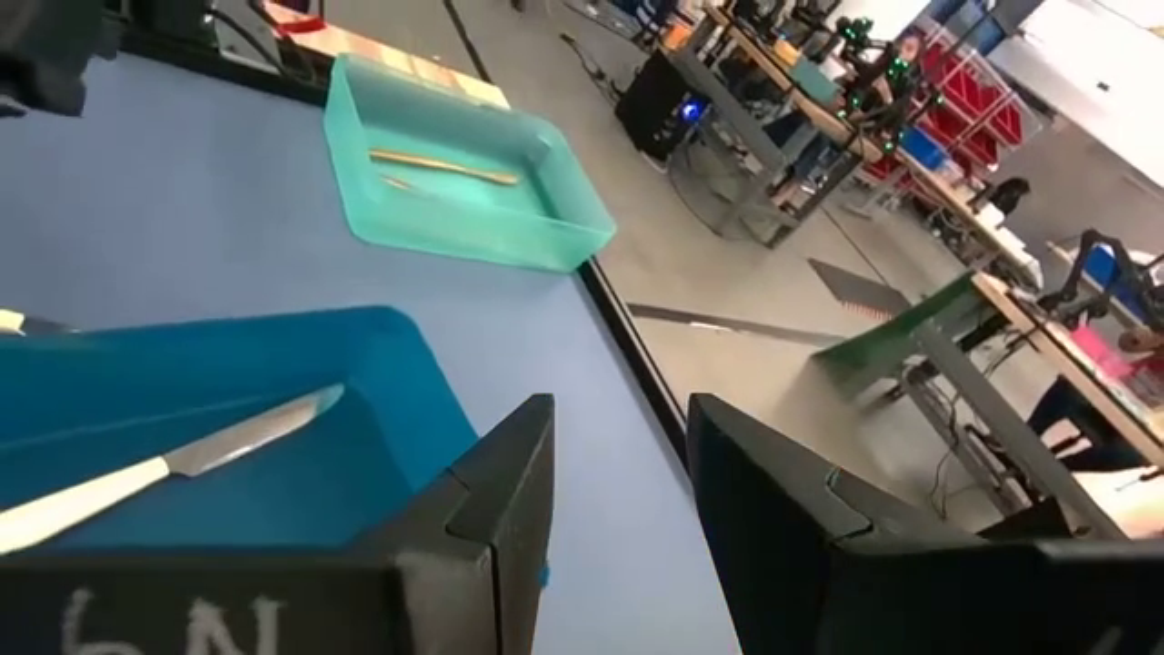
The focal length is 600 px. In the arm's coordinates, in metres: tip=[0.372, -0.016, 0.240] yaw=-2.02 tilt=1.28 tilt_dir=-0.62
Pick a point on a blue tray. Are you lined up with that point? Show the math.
Blue tray: pixel (115, 393)
Where the gripper would land if lowered straight down: below the picture
Error right in the picture ≈ -0.140 m
Error up in the picture ≈ 0.121 m
Picture right, in the arm's axes = (cos(yaw), sin(yaw)) = (cos(-2.02), sin(-2.02)) = (-0.434, -0.901)
Picture up, in the arm's axes = (-sin(yaw), cos(yaw)) = (0.901, -0.434)
Move = error right * picture right + error up * picture up = -0.140 * (-0.434, -0.901) + 0.121 * (0.901, -0.434) = (0.170, 0.074) m
Goal = tip + move = (0.372, -0.016) + (0.170, 0.074) = (0.542, 0.058) m
Length of the move = sqrt(0.170^2 + 0.074^2) = 0.185 m
Lined up (within 0.02 m)? 0.185 >= 0.02, so no
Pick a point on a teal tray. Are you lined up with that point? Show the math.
Teal tray: pixel (535, 224)
Where the gripper would land if lowered straight down: below the picture
Error right in the picture ≈ 0.051 m
Error up in the picture ≈ 0.398 m
Picture right, in the arm's axes = (cos(yaw), sin(yaw)) = (cos(-2.02), sin(-2.02)) = (-0.434, -0.901)
Picture up, in the arm's axes = (-sin(yaw), cos(yaw)) = (0.901, -0.434)
Move = error right * picture right + error up * picture up = 0.051 * (-0.434, -0.901) + 0.398 * (0.901, -0.434) = (0.336, -0.219) m
Goal = tip + move = (0.372, -0.016) + (0.336, -0.219) = (0.708, -0.235) m
Length of the move = sqrt(0.336^2 + (-0.219)^2) = 0.401 m
Lined up (within 0.02 m)? 0.401 >= 0.02, so no
